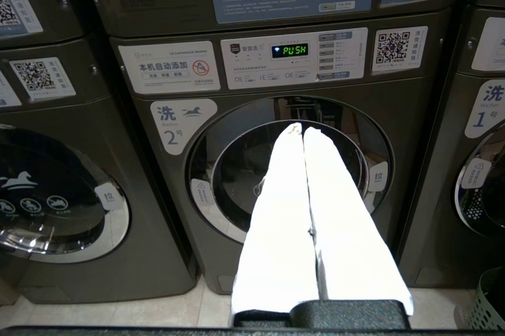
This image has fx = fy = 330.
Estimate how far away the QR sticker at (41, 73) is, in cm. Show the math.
Physical size: about 8.7 cm
Opposite edges: (40, 58), (45, 98)
Size in pixels = sqrt((45 - 40)^2 + (98 - 58)^2) = 40 px
Distance from the camera = focal length * physical size / size in pixels = 330 * 8.7 / 40 = 71.8 cm
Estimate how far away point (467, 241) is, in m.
1.018
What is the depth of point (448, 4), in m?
0.614
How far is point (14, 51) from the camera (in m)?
0.640
